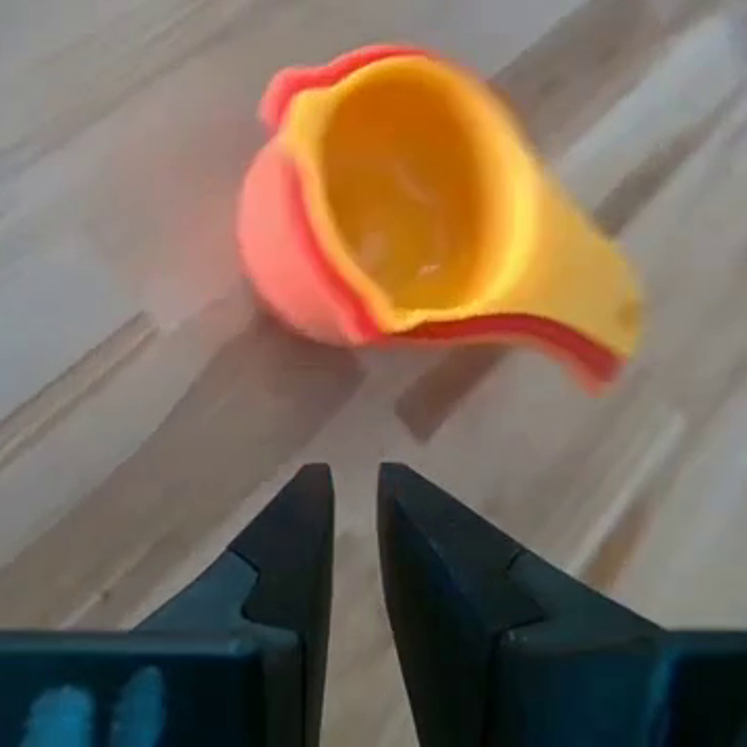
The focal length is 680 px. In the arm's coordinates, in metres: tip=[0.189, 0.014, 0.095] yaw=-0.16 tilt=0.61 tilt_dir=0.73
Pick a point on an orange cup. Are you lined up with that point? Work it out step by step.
Orange cup: at (420, 198)
Spot straight below the gripper: (189, 477)
Error right in the image ≈ 0.067 m
Error up in the image ≈ 0.090 m
Image right, in the arm's axes = (cos(yaw), sin(yaw)) = (cos(-0.16), sin(-0.16)) = (0.987, -0.159)
Image up, in the arm's axes = (-sin(yaw), cos(yaw)) = (0.159, 0.987)
Move = error right × image right + error up × image up = 0.067 × (0.987, -0.159) + 0.090 × (0.159, 0.987) = (0.080, 0.078) m
New position = tip + move = (0.189, 0.014) + (0.080, 0.078) = (0.269, 0.092) m
Distance to move = √(0.080² + 0.078²) = 0.112 m
Lined up (within 0.02 m)? 0.112 ≥ 0.02, so no
